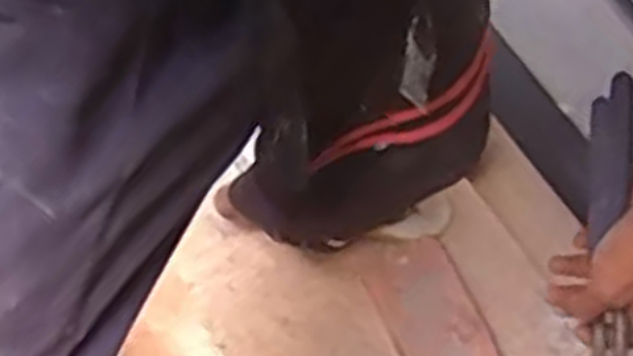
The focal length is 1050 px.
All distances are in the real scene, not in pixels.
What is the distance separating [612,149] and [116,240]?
316mm

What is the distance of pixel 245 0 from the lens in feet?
1.80

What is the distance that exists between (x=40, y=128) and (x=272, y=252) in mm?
777

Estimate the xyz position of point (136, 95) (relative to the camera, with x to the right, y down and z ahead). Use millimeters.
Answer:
(-87, -40, 513)

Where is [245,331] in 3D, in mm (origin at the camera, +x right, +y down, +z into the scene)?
(-79, 172, 1183)

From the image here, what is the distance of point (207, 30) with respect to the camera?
1.767 feet

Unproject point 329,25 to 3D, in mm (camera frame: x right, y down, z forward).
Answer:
(7, -87, 604)

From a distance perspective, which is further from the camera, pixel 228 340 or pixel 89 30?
pixel 228 340

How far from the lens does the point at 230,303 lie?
3.989 ft

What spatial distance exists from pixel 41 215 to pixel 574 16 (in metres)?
0.92

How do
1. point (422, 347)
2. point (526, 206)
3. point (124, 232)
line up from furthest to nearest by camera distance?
1. point (422, 347)
2. point (526, 206)
3. point (124, 232)

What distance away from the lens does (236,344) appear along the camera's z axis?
1.18 metres

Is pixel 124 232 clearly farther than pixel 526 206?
No

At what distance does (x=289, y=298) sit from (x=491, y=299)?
233 mm

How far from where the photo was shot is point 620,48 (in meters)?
1.25

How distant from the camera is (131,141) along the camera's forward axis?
51.3 centimetres

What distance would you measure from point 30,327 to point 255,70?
18.4cm

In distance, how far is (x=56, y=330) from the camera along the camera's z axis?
494 millimetres

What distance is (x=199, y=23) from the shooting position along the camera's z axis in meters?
0.53

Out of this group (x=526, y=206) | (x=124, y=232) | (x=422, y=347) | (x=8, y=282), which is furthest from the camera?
(x=422, y=347)

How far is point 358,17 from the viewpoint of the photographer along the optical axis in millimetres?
616

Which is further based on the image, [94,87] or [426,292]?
[426,292]

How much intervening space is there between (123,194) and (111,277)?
0.04 m
